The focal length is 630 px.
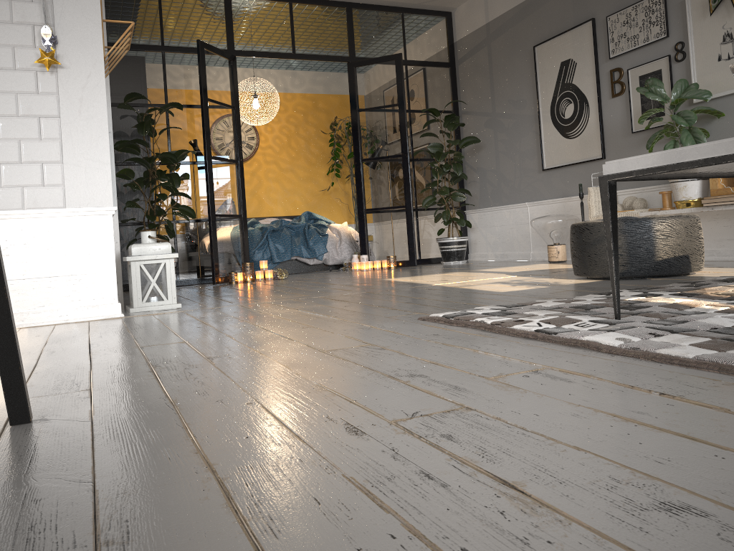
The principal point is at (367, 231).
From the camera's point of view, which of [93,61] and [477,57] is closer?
[93,61]

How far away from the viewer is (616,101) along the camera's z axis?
5.39m

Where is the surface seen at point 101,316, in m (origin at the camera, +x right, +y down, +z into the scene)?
(-1.41, 0.45, 3.37)

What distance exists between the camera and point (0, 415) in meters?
1.35

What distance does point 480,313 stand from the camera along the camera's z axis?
2291mm

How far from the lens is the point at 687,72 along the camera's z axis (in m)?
4.74

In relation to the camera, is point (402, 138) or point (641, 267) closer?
point (641, 267)

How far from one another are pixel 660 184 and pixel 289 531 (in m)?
5.00

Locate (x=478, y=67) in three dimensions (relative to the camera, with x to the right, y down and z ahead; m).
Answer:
(1.26, -1.87, 7.20)

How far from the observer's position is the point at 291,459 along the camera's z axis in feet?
3.10

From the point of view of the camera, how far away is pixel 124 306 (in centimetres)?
412

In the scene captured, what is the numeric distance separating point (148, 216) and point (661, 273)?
4020 mm

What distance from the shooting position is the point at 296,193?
31.3 ft

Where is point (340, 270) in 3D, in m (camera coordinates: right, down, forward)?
(-0.30, 0.43, 7.13)

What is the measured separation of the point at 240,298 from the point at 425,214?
3615mm

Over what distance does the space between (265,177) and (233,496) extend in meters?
8.72

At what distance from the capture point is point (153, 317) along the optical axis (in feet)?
10.8

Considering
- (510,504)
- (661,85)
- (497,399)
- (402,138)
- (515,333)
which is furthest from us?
(402,138)

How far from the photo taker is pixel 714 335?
1587 mm

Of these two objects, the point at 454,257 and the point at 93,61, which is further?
the point at 454,257

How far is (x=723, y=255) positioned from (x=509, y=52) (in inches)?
124

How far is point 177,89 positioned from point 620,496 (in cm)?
623

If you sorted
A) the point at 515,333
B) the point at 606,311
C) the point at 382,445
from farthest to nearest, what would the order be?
the point at 606,311 → the point at 515,333 → the point at 382,445
